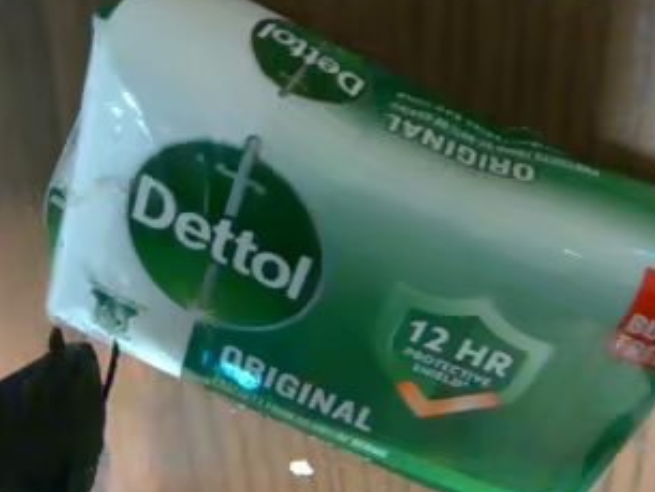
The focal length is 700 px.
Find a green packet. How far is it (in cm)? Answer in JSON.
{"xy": [346, 252], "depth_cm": 8.4}
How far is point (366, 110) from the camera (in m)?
0.09
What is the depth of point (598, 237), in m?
0.08
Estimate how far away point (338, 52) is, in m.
0.09
